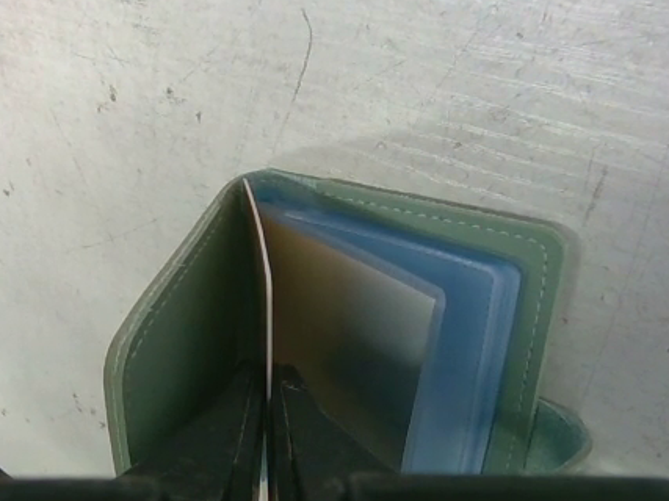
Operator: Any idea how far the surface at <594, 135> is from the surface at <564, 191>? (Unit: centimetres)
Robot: 1
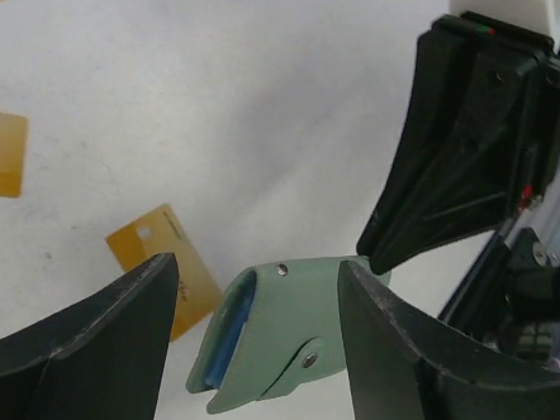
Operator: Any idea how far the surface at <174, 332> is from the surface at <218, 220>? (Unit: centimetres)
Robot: 9
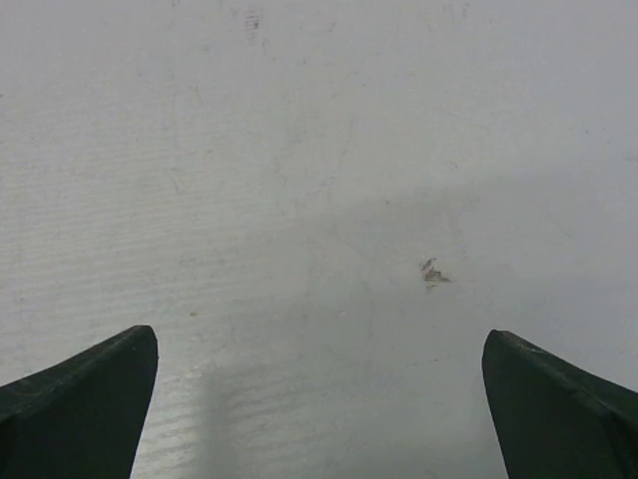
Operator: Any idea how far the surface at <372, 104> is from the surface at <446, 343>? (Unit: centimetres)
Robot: 11
